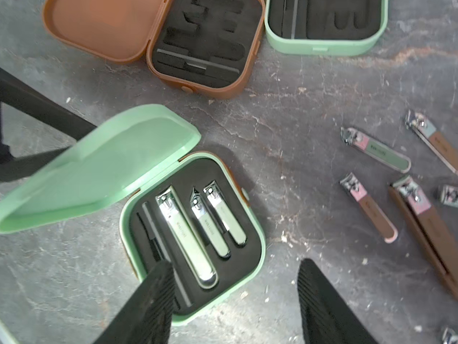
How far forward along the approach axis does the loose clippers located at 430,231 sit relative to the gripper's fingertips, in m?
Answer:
0.074 metres
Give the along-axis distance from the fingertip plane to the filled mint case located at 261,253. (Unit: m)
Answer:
0.083 metres
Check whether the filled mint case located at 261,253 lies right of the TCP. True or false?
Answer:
true
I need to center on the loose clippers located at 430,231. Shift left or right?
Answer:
right
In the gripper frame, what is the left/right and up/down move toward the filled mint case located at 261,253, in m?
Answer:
right 0.019 metres; down 0.084 metres
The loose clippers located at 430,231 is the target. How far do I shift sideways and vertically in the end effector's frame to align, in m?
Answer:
right 0.143 metres; down 0.050 metres
